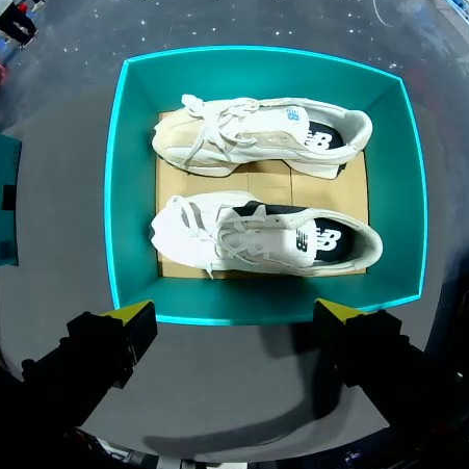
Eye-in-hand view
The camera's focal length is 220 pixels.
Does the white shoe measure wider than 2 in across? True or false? true
